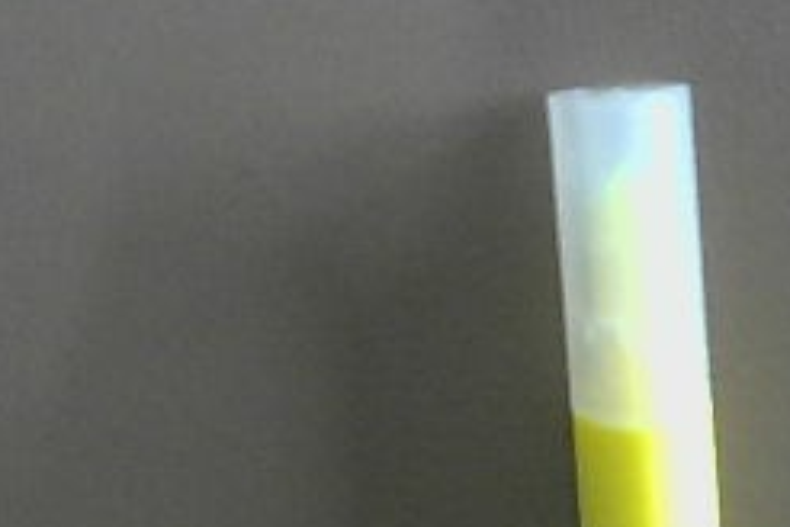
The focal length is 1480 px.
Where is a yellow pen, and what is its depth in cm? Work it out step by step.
Position in the image: (618, 136)
Edge pixels: (579, 491), (714, 481)
Size in the image = sqrt((714 - 579)^2 + (491 - 481)^2) = 135 px
True size: about 1.5 cm
Depth = focal length * true size / size in the image = 1480 * 1.5 / 135 = 16.4 cm
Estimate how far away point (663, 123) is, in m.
0.158
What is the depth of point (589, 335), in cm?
15.9
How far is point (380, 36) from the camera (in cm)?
16.7
